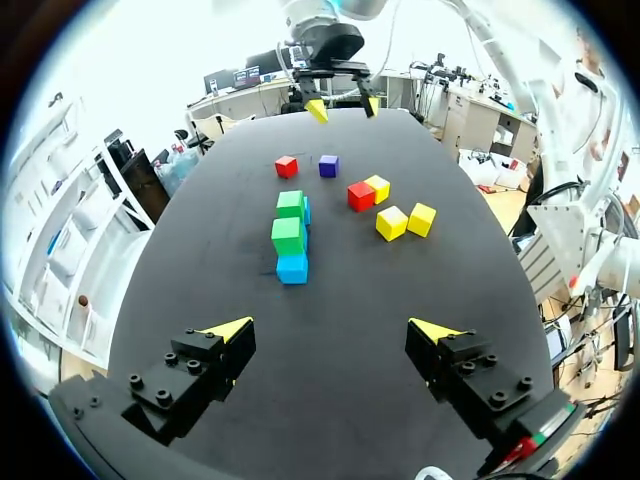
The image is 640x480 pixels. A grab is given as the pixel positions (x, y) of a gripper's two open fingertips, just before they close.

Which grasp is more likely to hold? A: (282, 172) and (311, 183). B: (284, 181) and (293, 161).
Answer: B

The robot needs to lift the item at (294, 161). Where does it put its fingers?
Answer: [[270, 168], [296, 178]]

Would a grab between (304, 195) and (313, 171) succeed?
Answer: No

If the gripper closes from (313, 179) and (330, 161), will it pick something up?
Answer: Yes

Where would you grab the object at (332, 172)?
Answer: [[316, 169], [343, 171]]

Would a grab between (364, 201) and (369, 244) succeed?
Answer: No

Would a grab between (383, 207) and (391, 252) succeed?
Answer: Yes

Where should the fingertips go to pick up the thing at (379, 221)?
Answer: [[377, 209], [407, 248]]

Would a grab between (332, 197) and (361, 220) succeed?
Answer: No

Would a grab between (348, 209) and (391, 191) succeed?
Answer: Yes

